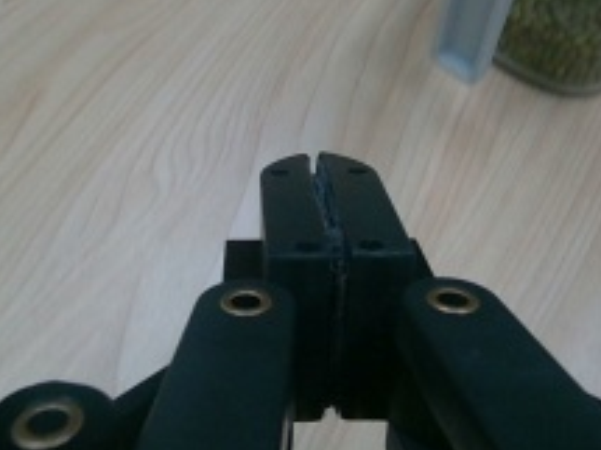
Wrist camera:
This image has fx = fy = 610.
how much farther the spot at (417, 18) is than the jar @ (588, 6) = 6.2 centimeters
estimated depth of the spot at (490, 328) = 7.3 centimeters
lens-to-spot at (518, 46) distance = 24.7 centimeters
